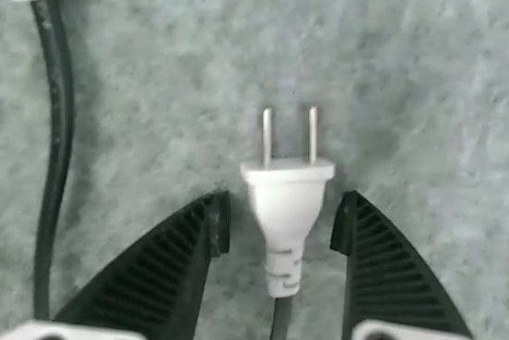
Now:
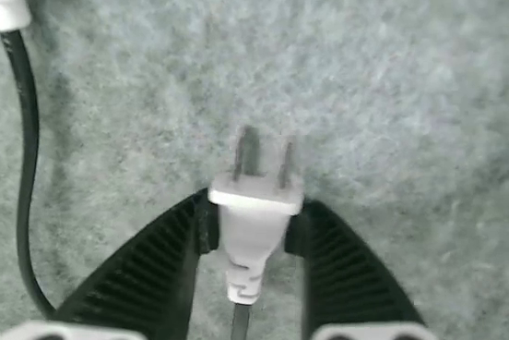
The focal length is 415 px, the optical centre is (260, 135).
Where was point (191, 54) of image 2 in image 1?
[239, 19]
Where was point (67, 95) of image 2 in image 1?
[103, 83]
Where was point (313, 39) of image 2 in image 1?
out of view
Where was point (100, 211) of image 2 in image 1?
[134, 221]
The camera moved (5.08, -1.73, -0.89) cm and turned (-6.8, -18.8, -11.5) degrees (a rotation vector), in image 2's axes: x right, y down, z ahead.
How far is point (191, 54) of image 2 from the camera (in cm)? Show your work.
In image 1: (239, 19)
Lens distortion: small
Corrected for the turn = (239, 19) rotated by (6.8, 18.8, 11.5) degrees = (411, -31)
Disparity in x = 411 − 191 = 220 px
Pixels from centre = 411 − 260 = 151 px
Depth = (focal length × move right − pixels from centre × move ahead) / disparity = (415 × 5.08 − 151 × (-0.89)) / 220 = (2108.2 − (-134.39)) / 220 = 2242.59 / 220 = 10.2 cm
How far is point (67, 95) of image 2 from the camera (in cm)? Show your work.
In image 1: (103, 83)
Lens distortion: small
Corrected for the turn = (103, 83) rotated by (6.8, 18.8, 11.5) degrees = (261, 21)
Disparity in x = 261 − 67 = 194 px
Pixels from centre = 261 − 260 = 1 px
Depth = (focal length × move right − pixels from centre × move ahead) / disparity = (415 × 5.08 − 1 × (-0.89)) / 194 = (2108.2 − (-0.89)) / 194 = 2109.09 / 194 = 10.9 cm
